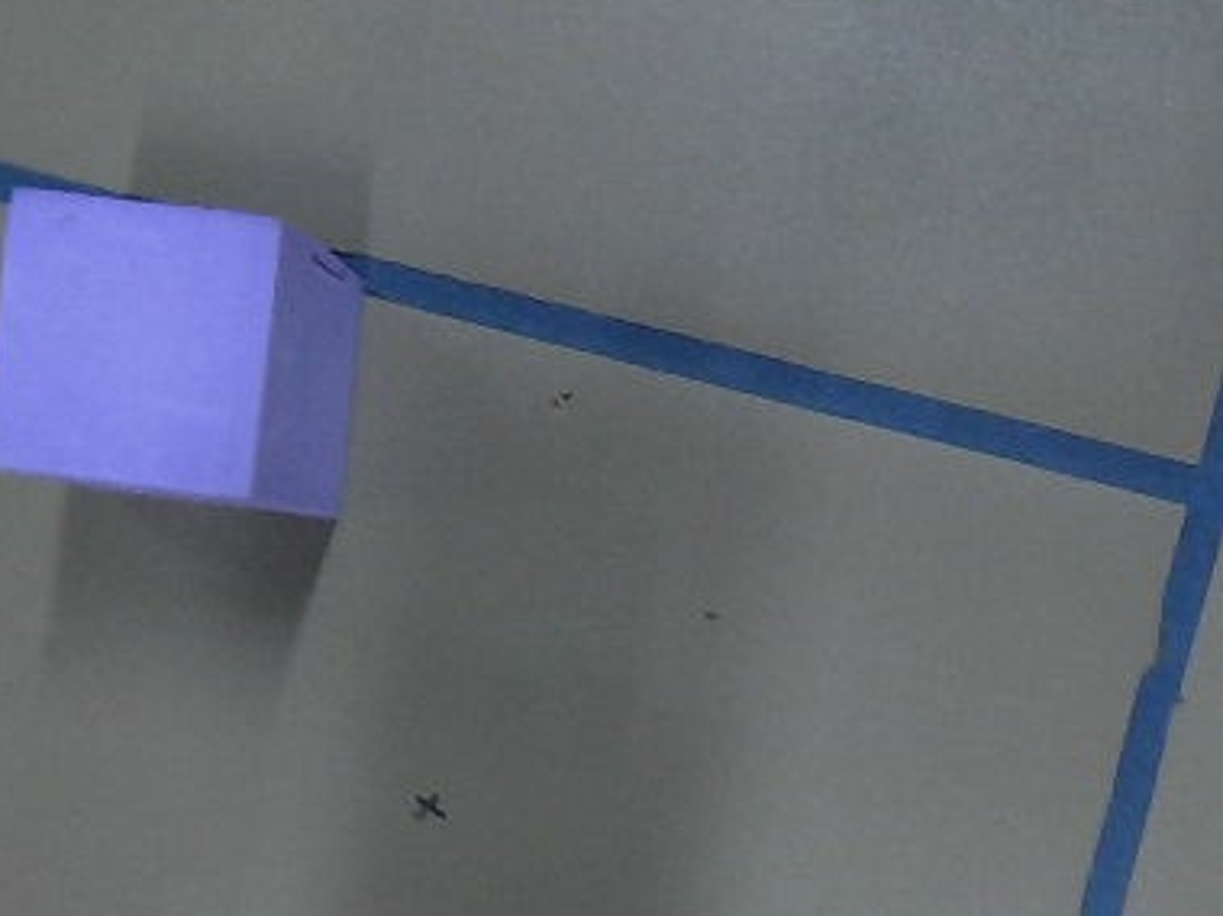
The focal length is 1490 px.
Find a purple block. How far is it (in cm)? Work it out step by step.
Location: (175, 346)
Edge pixels: (160, 491), (192, 209)
Span in pixels = √((192 − 160)² + (491 − 209)²) = 284 px
Real span ≈ 5.9 cm
Distance = focal length × real span / span in pixels = 1490 × 5.9 / 284 = 31.0 cm
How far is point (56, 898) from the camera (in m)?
0.375
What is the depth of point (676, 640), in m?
0.367
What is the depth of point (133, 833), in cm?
37.4
